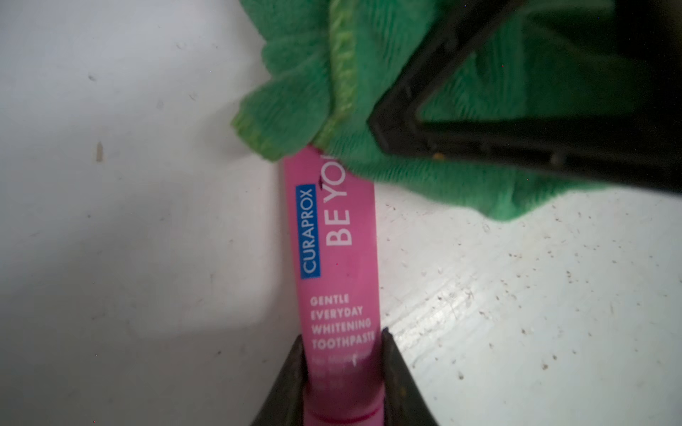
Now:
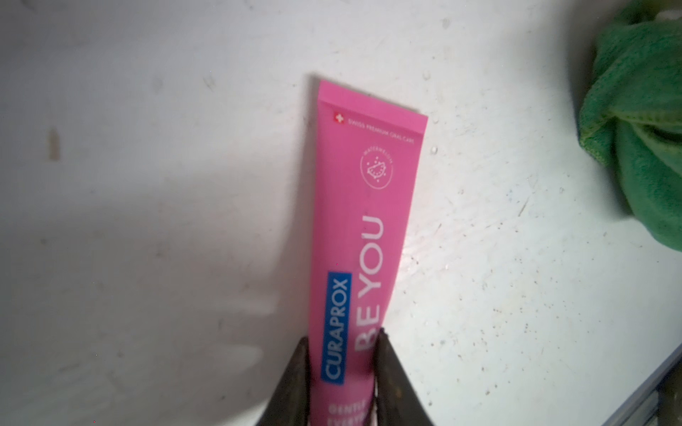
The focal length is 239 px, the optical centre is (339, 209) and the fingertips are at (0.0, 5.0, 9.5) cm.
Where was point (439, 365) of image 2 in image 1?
[457, 324]
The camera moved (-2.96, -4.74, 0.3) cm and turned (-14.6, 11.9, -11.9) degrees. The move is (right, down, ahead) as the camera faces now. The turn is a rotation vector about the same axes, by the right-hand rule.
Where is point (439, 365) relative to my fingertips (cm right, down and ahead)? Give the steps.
Match in image 1: (457, 324)
Lens distortion: small
Without the rotation = (457, 324) rotated by (14.6, -11.9, 11.9) degrees = (377, 265)
Parallax in y = 265 - 365 = -100 px
Pixels from centre = 265 - 209 = 56 px
Depth = (focal length × move down - pixels from centre × move ahead) / parallax = (239 × (-4.74) - 56 × 0.3) / (-100) = (-1132.86 - 16.8) / (-100) = -1149.66 / (-100) = 11.5 cm
Right of the camera ≈ 4.8 cm
Down from the camera ≈ 7.1 cm
From the fingertips = (right, down, depth) - fingertips = (4.8, 7.1, 11.5) - (0.0, 5.0, 9.5) = (4.8, 2.1, 2.0) cm
Is that point where the fingertips would close? no
